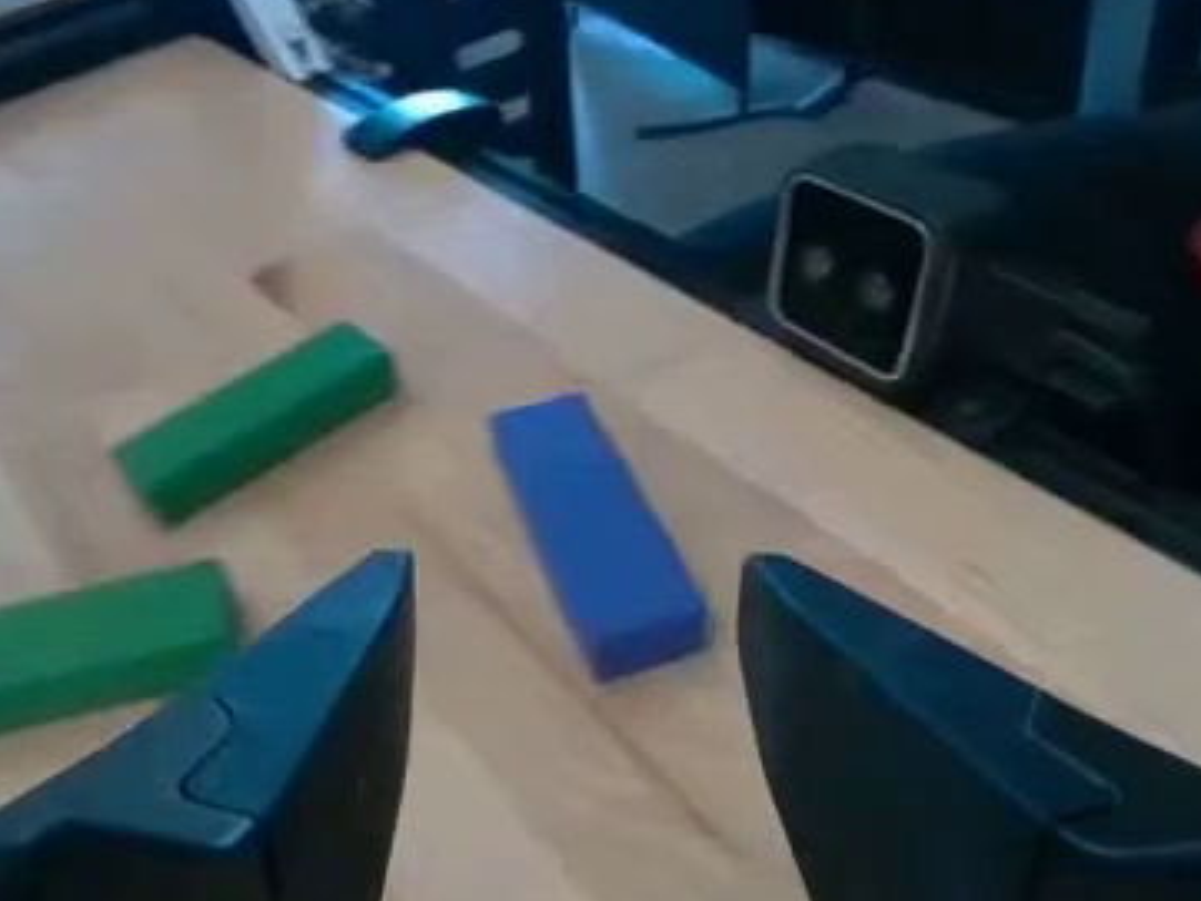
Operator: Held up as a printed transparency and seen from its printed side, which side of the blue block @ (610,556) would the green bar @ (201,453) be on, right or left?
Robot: Left.
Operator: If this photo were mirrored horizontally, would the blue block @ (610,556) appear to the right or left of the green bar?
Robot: Left.
